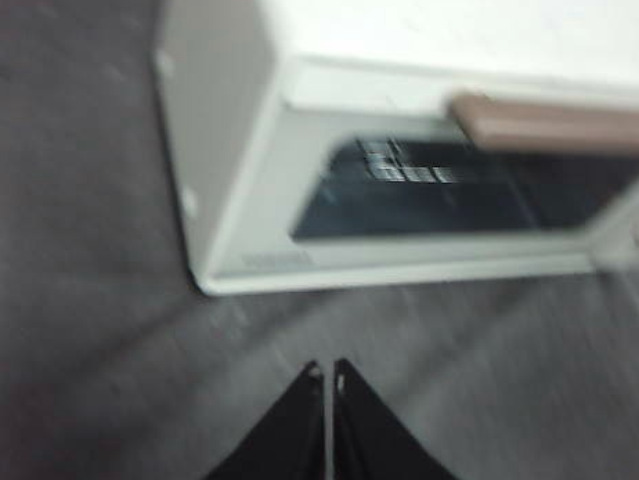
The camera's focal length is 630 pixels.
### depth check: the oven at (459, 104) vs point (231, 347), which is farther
point (231, 347)

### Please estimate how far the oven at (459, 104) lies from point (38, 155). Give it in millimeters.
286 mm

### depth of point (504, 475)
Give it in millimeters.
384 mm

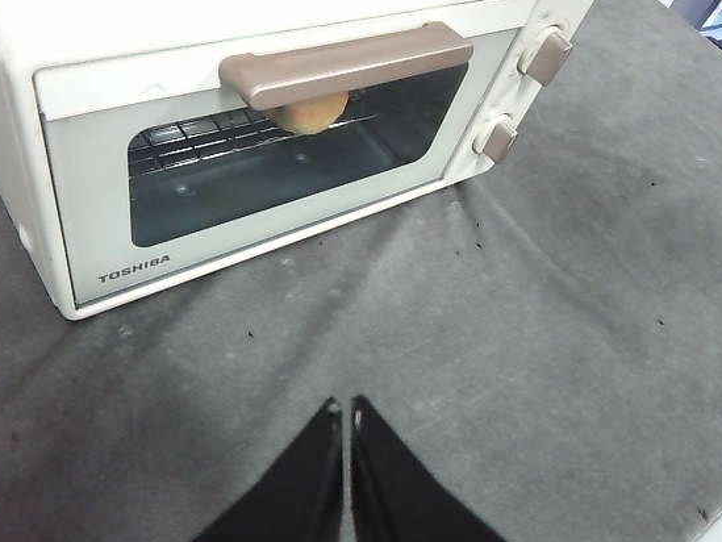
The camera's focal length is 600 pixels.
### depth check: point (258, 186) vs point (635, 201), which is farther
point (635, 201)

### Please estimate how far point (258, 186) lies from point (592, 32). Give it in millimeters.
594 mm

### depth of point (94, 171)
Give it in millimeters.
270 mm

